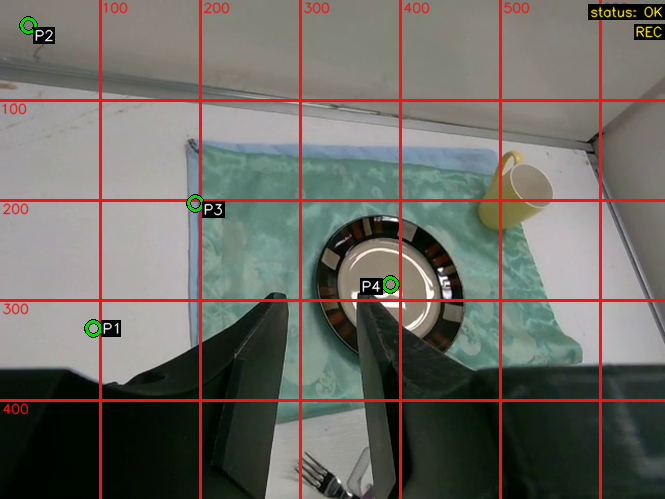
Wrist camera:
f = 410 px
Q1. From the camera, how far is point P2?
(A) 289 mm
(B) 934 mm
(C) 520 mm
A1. C

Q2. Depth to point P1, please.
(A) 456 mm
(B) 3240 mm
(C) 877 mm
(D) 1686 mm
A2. A

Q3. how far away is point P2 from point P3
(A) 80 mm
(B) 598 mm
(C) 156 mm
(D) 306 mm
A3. D

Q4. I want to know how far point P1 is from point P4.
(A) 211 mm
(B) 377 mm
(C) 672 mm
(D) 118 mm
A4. B

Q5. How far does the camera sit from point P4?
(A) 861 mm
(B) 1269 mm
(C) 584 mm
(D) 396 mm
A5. C

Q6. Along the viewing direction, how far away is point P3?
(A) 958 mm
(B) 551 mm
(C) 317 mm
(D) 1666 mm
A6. B

